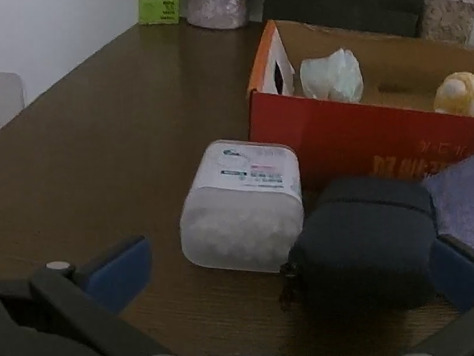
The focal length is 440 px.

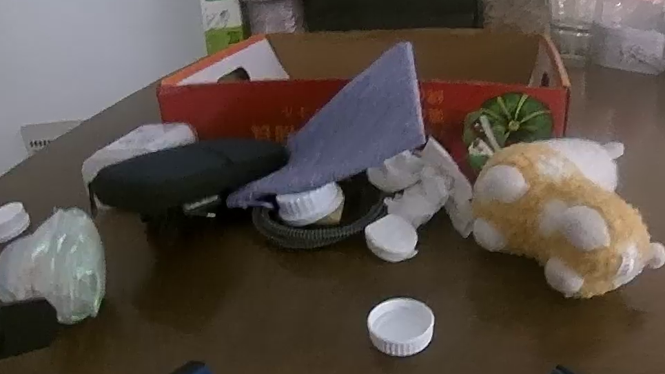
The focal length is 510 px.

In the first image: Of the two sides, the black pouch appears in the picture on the right.
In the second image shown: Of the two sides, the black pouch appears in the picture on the left.
